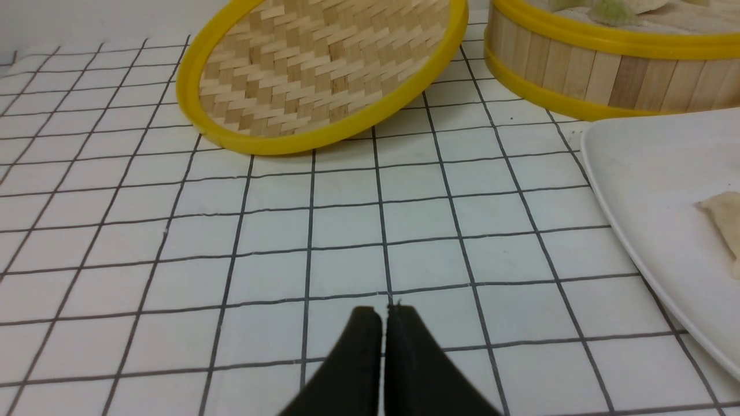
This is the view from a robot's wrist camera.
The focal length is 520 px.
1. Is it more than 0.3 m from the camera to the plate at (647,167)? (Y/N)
Y.
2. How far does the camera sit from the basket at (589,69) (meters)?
It's about 0.383 m away.
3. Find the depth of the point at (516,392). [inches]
About 9.8 in from the camera.
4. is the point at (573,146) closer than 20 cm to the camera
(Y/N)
N.
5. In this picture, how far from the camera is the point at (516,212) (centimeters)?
The camera is 34.1 cm from the point at (516,212).
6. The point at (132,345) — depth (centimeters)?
It's about 28.0 cm away.
